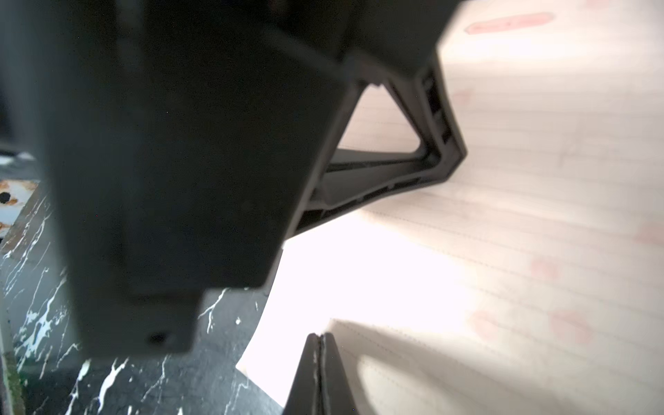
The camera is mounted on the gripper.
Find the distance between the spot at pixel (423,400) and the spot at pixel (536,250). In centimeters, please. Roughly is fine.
6 centimeters
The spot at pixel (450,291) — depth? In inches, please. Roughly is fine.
3 inches
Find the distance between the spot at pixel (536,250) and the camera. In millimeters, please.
82 millimeters
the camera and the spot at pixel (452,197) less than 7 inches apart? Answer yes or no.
yes
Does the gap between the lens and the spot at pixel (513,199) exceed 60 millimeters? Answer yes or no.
yes
